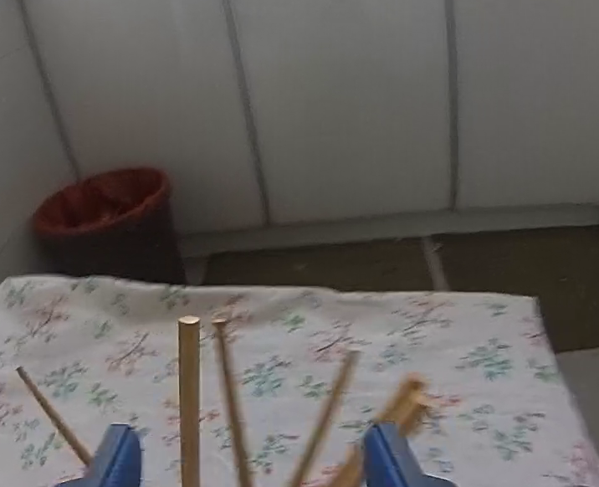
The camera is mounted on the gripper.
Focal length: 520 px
Estimate depth: the spot at (240,60). Reply in plain English. The camera's distance to the spot at (240,60) comes out to 36.0 inches.
Quick check: how far is the spot at (560,243) from the spot at (240,60)? Reply in plain English. The distance separating the spot at (560,243) and the spot at (240,60) is roughly 31.3 inches.
What's the distance to the spot at (367,187) from the camera position? Reply in plain English. Measured from the camera, the spot at (367,187) is 41.8 inches away.
What's the z-distance of the spot at (560,243) from the camera? Reply in plain English. From the viewpoint of this photo, the spot at (560,243) is 42.4 inches away.
So how far away from us is the spot at (173,345) in this picture? Reply in plain English. The distance from the camera to the spot at (173,345) is 19.0 inches.
Which is nearer to us in this shot, the spot at (463,164) or the spot at (225,253)? Reply in plain English. The spot at (463,164) and the spot at (225,253) differ in depth, and the closer of them is the spot at (463,164).
Along the viewing direction, how far away is the spot at (233,239)? Reply in plain English. The spot at (233,239) lies at roughly 45.1 inches from the camera.
Please estimate how far the spot at (233,239) lies from the spot at (225,253). Reply in plain English. The 3D distance between the spot at (233,239) and the spot at (225,253) comes to 2.3 inches.
